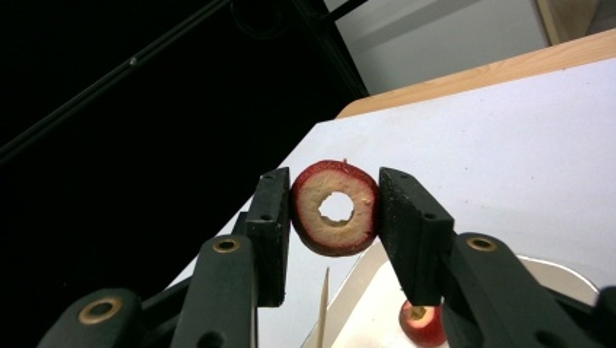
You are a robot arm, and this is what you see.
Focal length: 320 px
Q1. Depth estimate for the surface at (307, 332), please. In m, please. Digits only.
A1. 0.25

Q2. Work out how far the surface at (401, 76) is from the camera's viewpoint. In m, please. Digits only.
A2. 1.65

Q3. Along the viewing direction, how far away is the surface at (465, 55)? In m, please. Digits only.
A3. 1.41

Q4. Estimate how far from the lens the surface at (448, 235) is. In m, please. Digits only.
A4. 0.07

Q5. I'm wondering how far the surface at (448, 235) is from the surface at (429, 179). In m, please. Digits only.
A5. 0.25

